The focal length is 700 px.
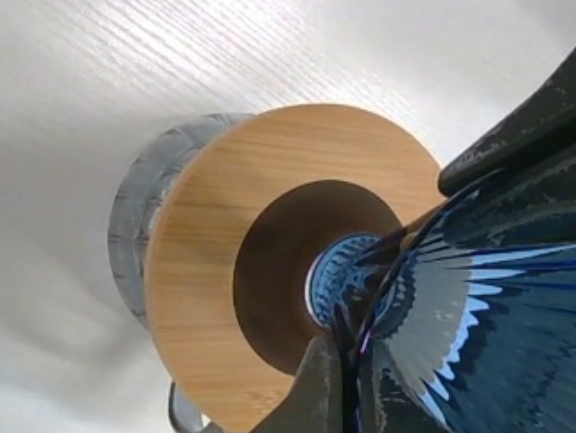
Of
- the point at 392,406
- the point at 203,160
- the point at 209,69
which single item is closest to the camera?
the point at 392,406

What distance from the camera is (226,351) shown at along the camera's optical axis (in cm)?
22.8

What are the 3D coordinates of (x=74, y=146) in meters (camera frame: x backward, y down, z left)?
(-0.306, -0.028, 0.088)

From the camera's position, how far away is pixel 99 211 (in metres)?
0.312

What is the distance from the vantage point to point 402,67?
1.204ft

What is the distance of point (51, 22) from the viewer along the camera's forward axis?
0.298 meters

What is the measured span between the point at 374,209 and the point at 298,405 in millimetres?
147

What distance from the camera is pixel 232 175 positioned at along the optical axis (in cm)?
22.4

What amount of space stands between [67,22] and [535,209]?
23.4 centimetres

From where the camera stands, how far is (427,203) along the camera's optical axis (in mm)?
254

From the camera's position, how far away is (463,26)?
0.381 m

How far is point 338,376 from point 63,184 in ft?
0.711

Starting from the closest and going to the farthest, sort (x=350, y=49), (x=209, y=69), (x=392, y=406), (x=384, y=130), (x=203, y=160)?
1. (x=392, y=406)
2. (x=203, y=160)
3. (x=384, y=130)
4. (x=209, y=69)
5. (x=350, y=49)

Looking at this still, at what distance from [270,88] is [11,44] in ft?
0.360

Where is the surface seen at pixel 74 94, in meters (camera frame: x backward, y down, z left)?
(-0.304, -0.050, 0.087)

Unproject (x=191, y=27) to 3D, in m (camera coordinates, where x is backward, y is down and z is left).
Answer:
(-0.321, -0.082, 0.042)

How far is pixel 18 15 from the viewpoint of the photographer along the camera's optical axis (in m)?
0.293

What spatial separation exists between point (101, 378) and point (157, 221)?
127 millimetres

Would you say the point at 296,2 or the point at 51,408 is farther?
the point at 296,2

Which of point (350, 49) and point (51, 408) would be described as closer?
point (51, 408)

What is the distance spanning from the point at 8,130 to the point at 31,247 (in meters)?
0.048

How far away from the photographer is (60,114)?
11.91 inches

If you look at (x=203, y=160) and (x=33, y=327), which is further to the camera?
(x=33, y=327)
